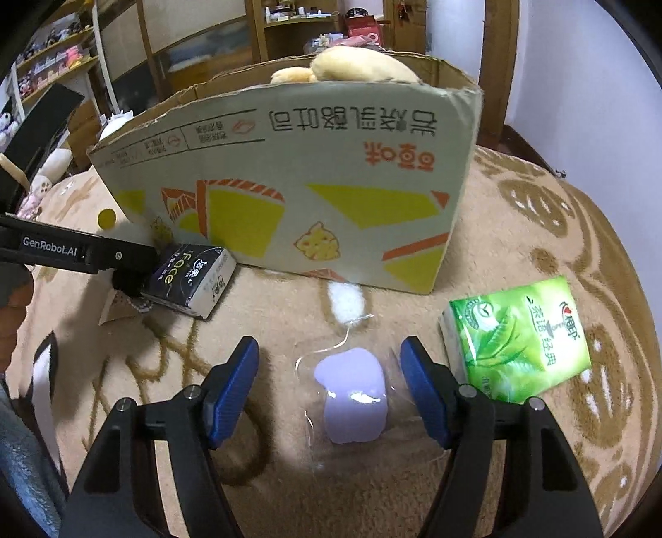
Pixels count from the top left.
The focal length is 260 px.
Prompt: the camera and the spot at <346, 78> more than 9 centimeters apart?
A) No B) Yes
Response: A

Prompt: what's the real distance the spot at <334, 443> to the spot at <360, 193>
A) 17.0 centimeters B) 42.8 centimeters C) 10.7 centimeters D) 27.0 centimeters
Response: C

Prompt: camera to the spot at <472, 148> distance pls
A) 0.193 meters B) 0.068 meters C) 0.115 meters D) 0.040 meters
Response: B

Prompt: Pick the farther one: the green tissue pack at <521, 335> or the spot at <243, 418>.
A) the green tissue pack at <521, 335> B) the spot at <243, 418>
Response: B

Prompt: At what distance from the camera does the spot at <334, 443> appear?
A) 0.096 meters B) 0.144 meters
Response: A

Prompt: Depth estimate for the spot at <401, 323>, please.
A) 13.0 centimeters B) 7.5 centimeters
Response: A

